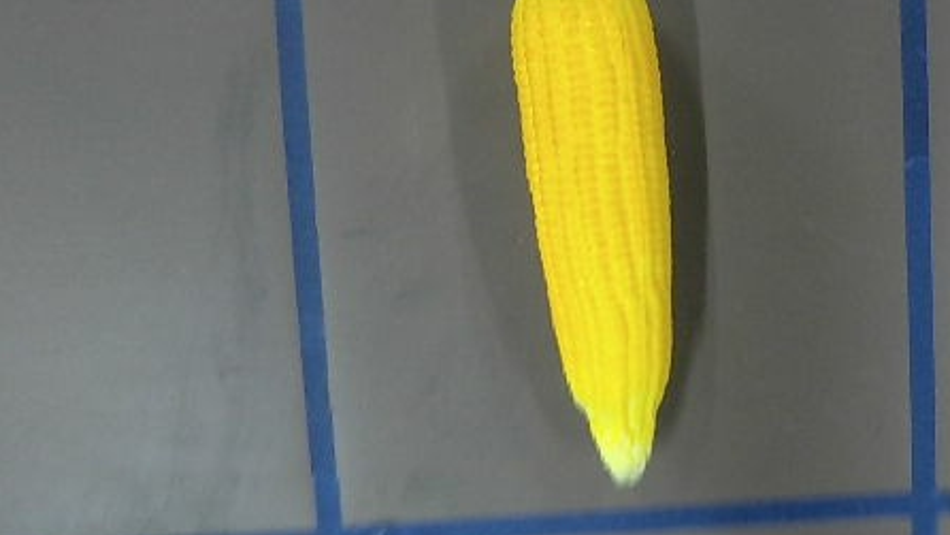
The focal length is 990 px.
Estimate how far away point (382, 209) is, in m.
0.377
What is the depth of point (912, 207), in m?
0.384
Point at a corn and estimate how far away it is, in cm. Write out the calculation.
Pixel: (586, 73)
Endpoints: (537, 226), (668, 210)
Span in the image = sqrt((668 - 537)^2 + (226 - 210)^2) = 132 px
True span: about 4.6 cm
Depth = focal length * true span / span in the image = 990 * 4.6 / 132 = 34.5 cm
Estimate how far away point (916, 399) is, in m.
0.392
